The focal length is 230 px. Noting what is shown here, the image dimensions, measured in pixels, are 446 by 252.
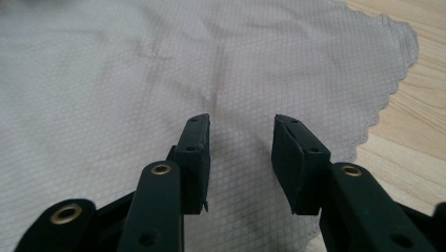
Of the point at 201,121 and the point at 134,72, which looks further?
the point at 134,72

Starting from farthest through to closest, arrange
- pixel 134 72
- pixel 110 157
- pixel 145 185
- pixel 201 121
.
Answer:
1. pixel 134 72
2. pixel 110 157
3. pixel 201 121
4. pixel 145 185

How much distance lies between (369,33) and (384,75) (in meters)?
0.035

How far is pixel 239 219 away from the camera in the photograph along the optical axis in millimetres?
99

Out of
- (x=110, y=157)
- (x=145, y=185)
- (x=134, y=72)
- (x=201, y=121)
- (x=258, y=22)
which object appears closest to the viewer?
(x=145, y=185)

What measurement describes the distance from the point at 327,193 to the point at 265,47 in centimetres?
10.5

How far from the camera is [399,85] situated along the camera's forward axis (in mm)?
132

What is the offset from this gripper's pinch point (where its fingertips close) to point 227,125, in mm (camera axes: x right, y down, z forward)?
(-6, -7, 8)

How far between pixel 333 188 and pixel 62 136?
126 millimetres

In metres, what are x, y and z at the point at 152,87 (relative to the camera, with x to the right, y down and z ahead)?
(-0.040, -0.022, 0.131)

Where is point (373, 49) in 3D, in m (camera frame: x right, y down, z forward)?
(0.097, -0.049, 0.145)

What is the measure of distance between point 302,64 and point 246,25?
47 millimetres

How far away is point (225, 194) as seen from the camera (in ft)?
0.341

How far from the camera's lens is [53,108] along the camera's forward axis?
12.5 cm

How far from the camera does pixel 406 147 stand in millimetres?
114

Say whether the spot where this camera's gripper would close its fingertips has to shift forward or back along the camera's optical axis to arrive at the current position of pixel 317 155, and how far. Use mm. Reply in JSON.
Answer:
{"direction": "back", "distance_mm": 43}

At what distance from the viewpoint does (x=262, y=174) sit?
0.108m

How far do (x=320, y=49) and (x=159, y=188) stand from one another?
0.133 meters

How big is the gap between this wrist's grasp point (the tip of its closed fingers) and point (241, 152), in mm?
7

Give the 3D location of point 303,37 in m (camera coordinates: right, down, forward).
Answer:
(0.053, -0.059, 0.150)

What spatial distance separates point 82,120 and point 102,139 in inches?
0.68

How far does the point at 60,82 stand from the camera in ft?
0.435

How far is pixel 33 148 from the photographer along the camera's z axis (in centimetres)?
11.4

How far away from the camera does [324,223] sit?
67 millimetres

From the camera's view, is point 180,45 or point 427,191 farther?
point 180,45

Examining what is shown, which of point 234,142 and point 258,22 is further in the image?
point 258,22

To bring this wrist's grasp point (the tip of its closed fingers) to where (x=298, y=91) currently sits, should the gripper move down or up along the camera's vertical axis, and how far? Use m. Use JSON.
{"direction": "up", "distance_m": 0.027}
